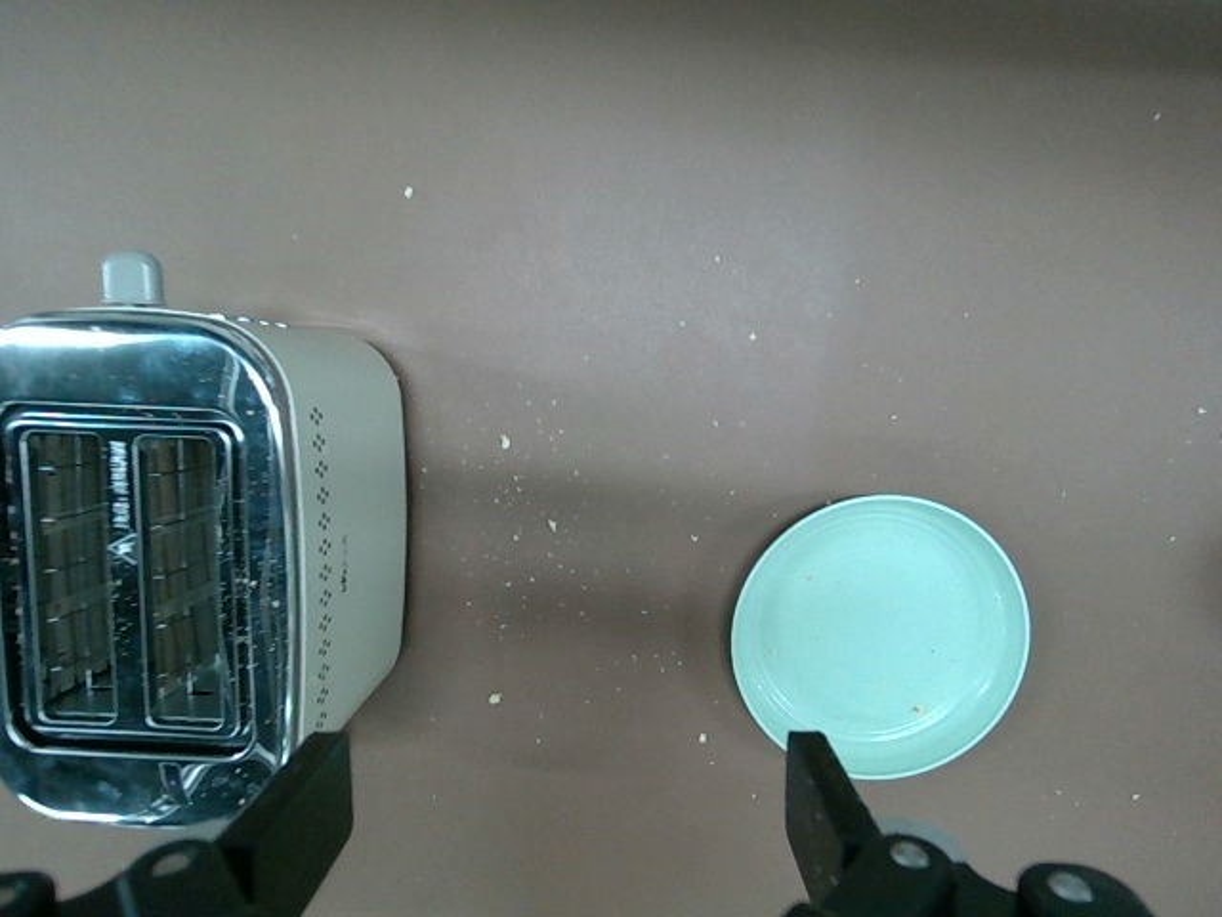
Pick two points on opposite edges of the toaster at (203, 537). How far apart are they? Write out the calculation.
True size ≈ 23.9 cm
Opposite edges: (203, 314), (203, 820)
Size in pixels = 820 - 314 = 506 px
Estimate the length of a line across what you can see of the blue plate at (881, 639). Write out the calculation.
True size ≈ 20.0 cm
Opposite edges: (749, 578), (1017, 691)
Size in pixels = √((1017 - 749)² + (691 - 578)²) = 291 px
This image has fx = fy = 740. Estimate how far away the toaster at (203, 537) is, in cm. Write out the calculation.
Distance from the camera = focal length · true size / size in pixels = 740 · 23.9 / 506 = 35.0 cm
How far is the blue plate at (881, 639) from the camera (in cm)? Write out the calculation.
Distance from the camera = focal length · true size / size in pixels = 740 · 20.0 / 291 = 50.9 cm
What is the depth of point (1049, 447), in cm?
49.7
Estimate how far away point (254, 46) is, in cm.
48.0
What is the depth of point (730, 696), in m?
0.527
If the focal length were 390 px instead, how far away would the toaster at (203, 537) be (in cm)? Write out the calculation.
Distance from the camera = focal length · true size / size in pixels = 390 · 23.9 / 506 = 18.4 cm
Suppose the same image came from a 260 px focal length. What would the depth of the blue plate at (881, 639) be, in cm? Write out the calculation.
Distance from the camera = focal length · true size / size in pixels = 260 · 20.0 / 291 = 17.9 cm
